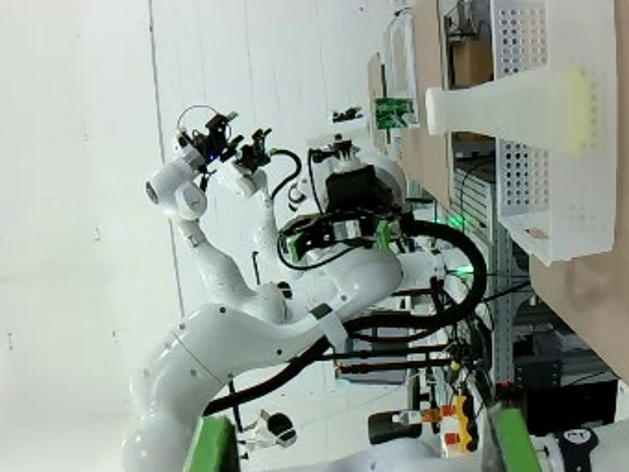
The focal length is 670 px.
[INFO] estimated depth of point x=78, y=289 (centimetres): 466
[INFO] camera-to-point x=339, y=419 distance (centimetres): 426
[INFO] direct distance point x=339, y=419–point x=28, y=67 (centimetres): 320
[INFO] point x=89, y=378 distance from lens (centimetres): 481
[INFO] point x=180, y=15 depth (centimetres): 432
